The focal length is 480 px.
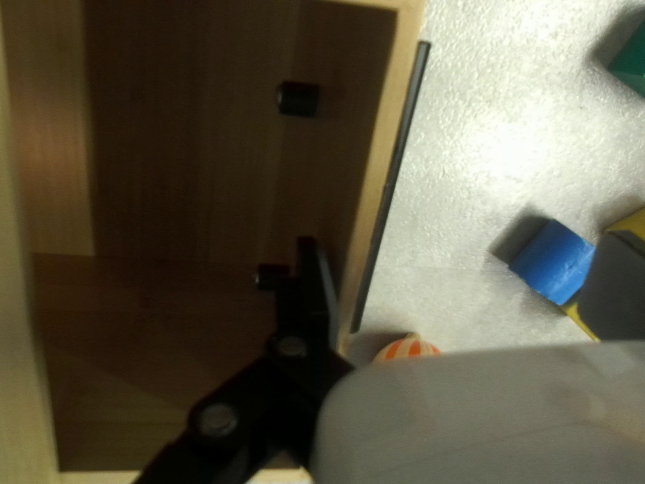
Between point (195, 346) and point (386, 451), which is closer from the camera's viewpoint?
point (386, 451)

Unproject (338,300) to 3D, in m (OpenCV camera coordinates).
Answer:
(0.005, 0.018, 0.153)

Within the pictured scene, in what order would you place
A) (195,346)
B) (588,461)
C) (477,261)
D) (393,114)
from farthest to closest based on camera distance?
(477,261)
(195,346)
(393,114)
(588,461)

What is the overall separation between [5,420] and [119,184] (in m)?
0.148

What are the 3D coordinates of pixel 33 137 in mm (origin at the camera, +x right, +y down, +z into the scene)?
(-142, -52, 228)

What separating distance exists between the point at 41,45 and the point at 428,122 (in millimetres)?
199

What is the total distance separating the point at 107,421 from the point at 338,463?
0.130 m

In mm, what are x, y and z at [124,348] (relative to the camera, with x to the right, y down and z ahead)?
(-85, 46, 202)

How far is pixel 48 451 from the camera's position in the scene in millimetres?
133

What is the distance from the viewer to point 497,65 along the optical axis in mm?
268

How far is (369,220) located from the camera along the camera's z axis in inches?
5.61

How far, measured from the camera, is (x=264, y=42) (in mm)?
229

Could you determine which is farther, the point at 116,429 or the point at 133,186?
the point at 133,186

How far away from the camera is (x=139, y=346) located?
0.205 metres

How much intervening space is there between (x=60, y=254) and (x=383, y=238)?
19.0 cm

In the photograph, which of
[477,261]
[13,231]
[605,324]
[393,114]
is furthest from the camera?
[477,261]

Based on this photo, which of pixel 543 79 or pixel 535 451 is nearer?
pixel 535 451

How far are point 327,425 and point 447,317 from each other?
0.921 feet

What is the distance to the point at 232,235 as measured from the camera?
0.896 ft

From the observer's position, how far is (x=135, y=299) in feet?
0.770

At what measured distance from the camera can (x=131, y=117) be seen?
0.767ft

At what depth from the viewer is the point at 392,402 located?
2.97 inches
